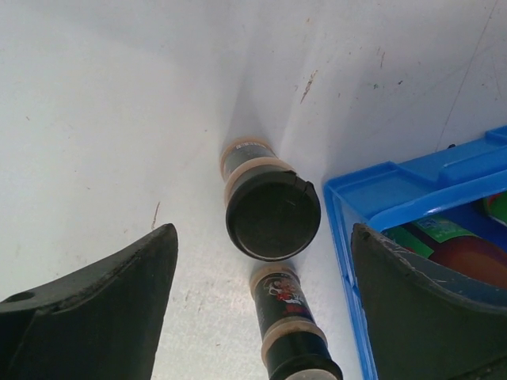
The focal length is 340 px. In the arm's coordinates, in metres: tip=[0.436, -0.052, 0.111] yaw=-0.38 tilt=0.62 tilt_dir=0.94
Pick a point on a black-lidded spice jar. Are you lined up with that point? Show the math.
Black-lidded spice jar: pixel (272, 216)
Going straight down, the gripper lands at: (263, 231)
Offset right in the image ≈ 0.003 m
Offset up in the image ≈ 0.009 m
Image right, in the arm's axes = (cos(yaw), sin(yaw)) = (cos(-0.38), sin(-0.38)) = (0.929, -0.371)
Image up, in the arm's axes = (-sin(yaw), cos(yaw)) = (0.371, 0.929)
Move = offset right · image right + offset up · image up = 0.003 · (0.929, -0.371) + 0.009 · (0.371, 0.929) = (0.006, 0.007) m
New position = tip + move = (0.436, -0.052) + (0.006, 0.007) = (0.442, -0.045) m
Distance to move = √(0.006² + 0.007²) = 0.009 m
Lined up (within 0.02 m)? 0.009 < 0.02, so yes
